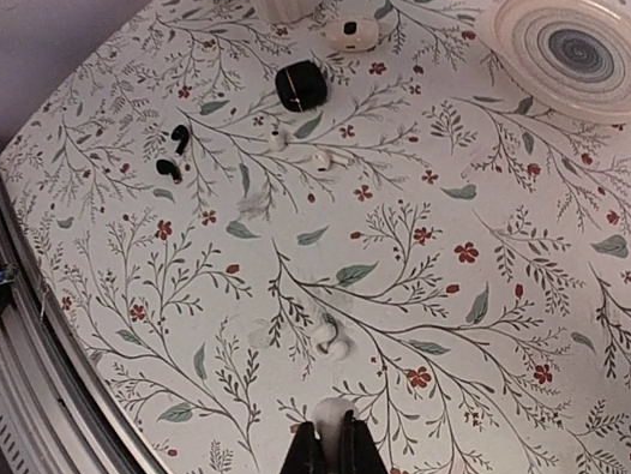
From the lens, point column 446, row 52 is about 358 mm away.
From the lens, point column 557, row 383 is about 236 mm away.
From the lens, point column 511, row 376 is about 246 mm away.
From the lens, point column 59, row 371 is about 325 mm away.
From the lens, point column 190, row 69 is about 426 mm away.
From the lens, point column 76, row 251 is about 366 mm away.
